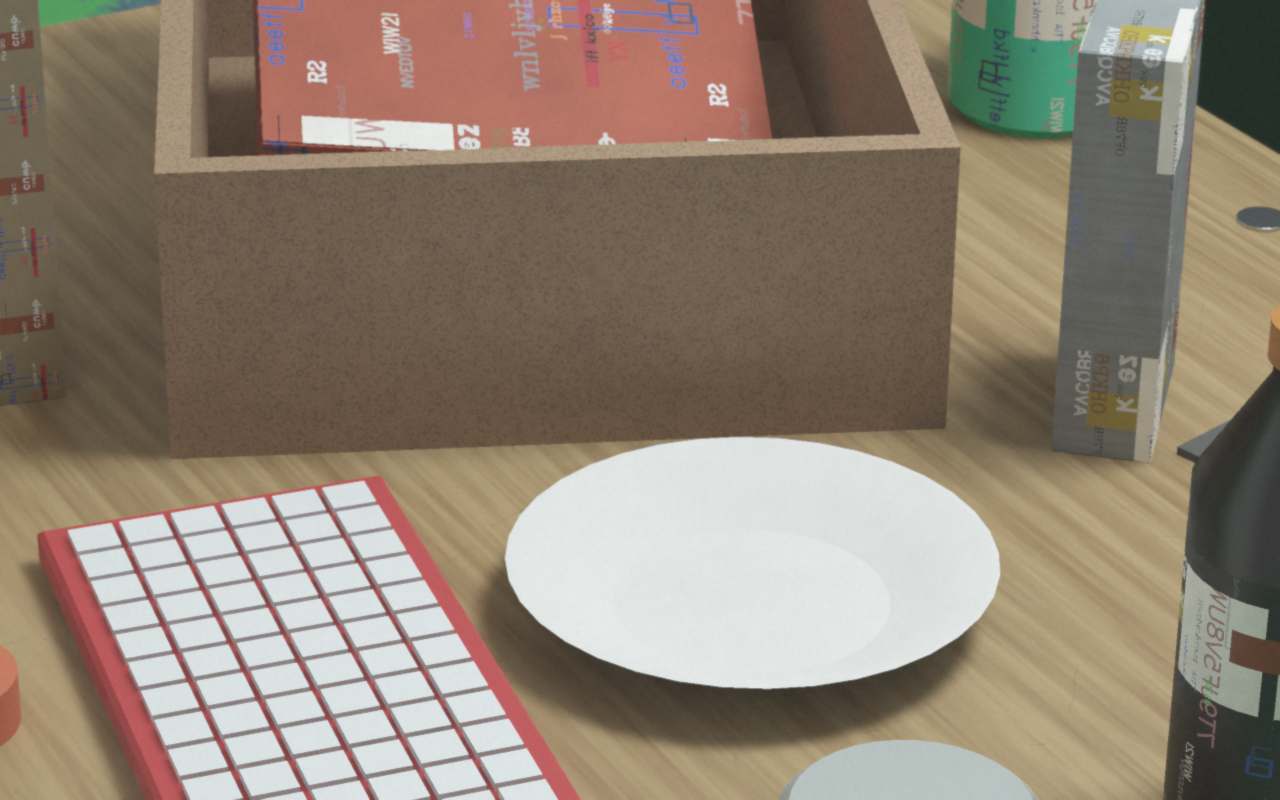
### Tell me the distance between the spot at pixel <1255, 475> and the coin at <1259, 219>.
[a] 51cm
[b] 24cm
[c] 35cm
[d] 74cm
a

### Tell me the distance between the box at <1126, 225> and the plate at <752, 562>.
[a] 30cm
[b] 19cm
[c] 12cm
b

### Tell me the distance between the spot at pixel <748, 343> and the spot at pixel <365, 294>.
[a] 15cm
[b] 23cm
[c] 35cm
a

